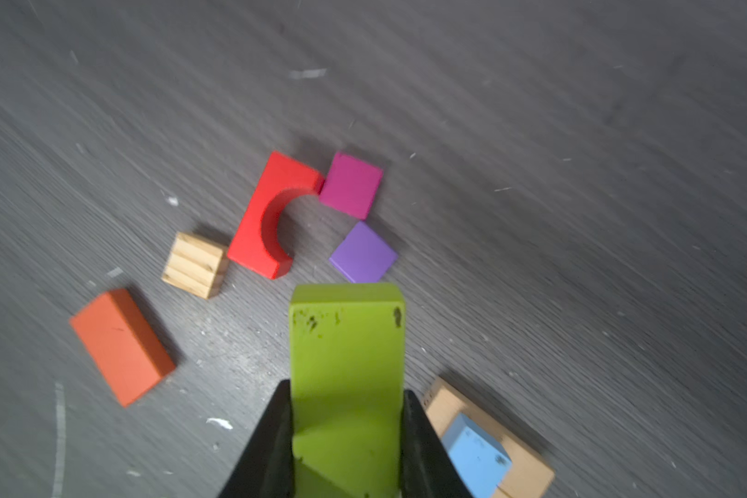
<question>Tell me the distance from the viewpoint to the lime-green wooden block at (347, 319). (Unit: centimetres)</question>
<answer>Approx. 7.8 centimetres</answer>
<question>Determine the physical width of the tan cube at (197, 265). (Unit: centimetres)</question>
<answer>Approx. 3.3 centimetres</answer>
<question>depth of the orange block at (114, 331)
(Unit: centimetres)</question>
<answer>Approx. 18.4 centimetres</answer>
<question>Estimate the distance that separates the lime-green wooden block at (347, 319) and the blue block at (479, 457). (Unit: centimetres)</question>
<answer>Approx. 13.8 centimetres</answer>
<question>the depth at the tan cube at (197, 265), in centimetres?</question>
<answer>Approx. 18.3 centimetres</answer>
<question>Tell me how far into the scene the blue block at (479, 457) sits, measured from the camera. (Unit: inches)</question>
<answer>Approx. 6.3 inches</answer>
